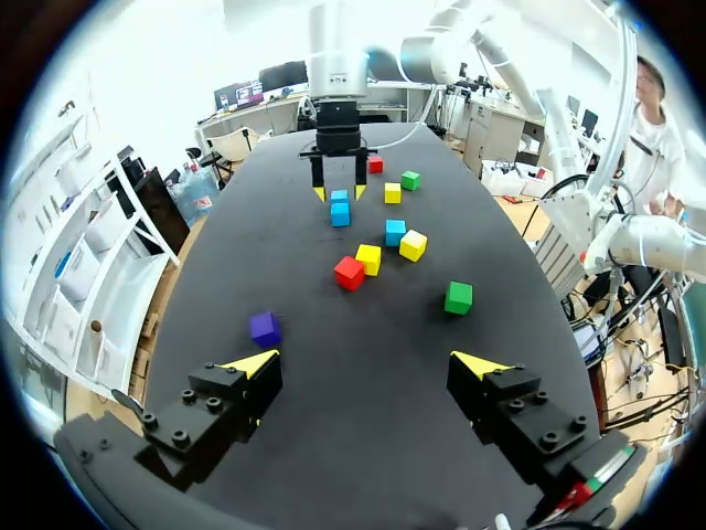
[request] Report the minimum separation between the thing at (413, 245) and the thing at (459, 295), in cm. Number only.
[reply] 7.0
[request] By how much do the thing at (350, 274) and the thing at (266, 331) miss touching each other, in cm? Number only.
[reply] 9.7
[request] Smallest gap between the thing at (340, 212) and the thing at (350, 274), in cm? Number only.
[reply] 10.1
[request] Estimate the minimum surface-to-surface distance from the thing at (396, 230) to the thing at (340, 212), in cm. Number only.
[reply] 6.7
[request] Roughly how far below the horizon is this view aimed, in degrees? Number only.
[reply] 50
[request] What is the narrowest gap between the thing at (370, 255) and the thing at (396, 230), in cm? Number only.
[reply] 3.1
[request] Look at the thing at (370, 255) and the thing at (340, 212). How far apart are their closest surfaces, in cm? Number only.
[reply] 8.1
